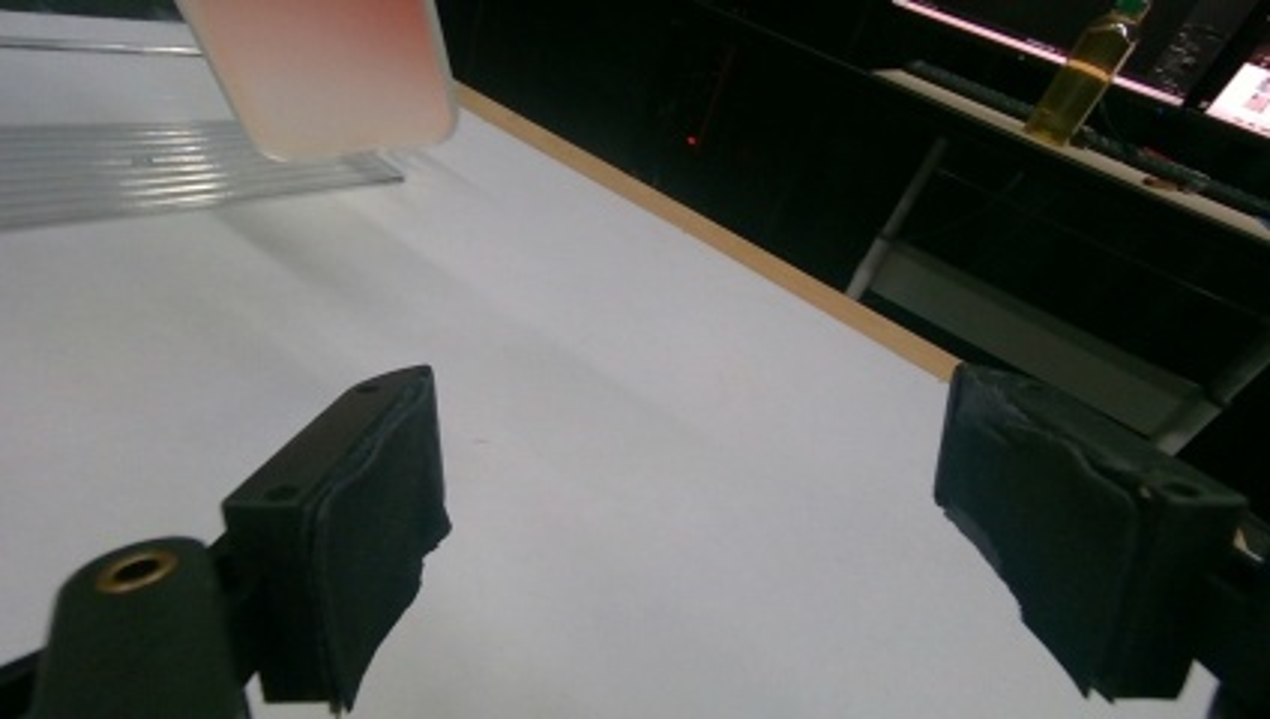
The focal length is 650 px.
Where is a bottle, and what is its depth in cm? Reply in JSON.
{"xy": [1109, 37], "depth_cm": 100.4}
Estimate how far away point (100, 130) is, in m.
0.342
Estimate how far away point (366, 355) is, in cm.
26.4
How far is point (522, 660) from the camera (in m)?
0.182
